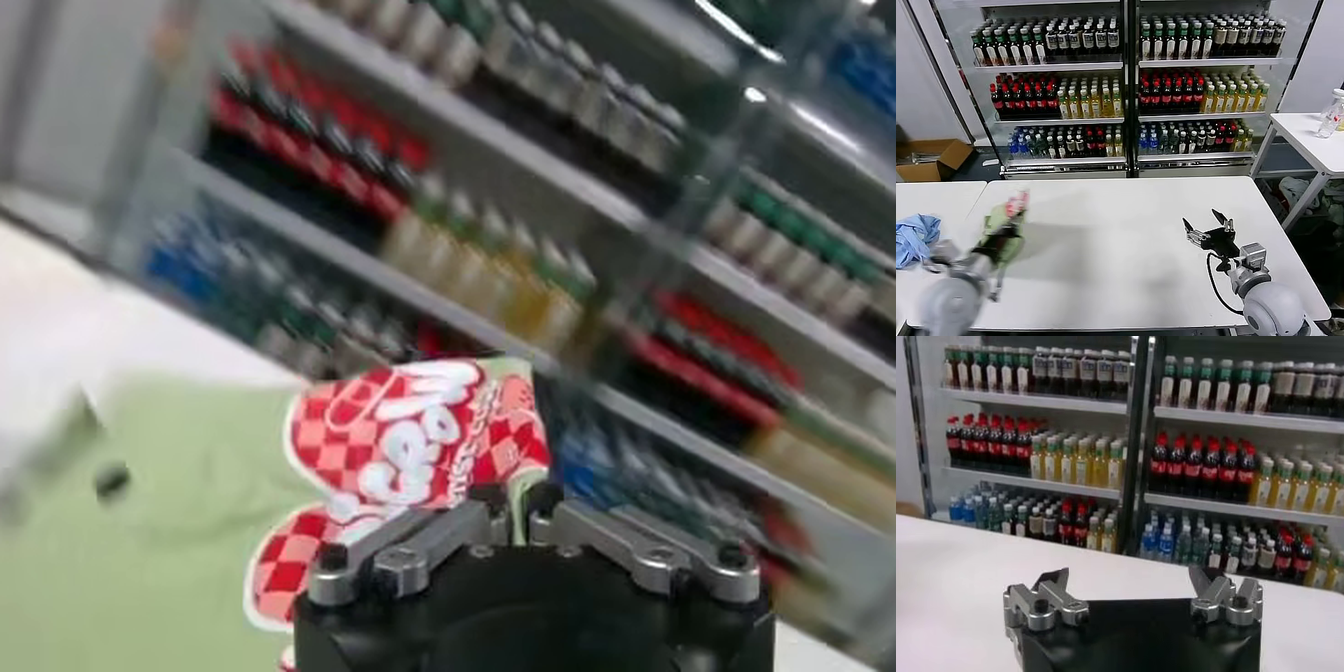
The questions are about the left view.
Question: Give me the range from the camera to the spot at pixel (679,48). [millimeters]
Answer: 1188mm

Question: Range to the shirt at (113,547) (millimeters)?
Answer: 331mm

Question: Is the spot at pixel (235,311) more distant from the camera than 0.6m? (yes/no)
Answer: yes

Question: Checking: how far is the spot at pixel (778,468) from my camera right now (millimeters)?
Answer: 1389mm

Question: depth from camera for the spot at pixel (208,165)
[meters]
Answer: 1.206m

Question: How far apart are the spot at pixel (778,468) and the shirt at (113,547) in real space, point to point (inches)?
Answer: 57.1in

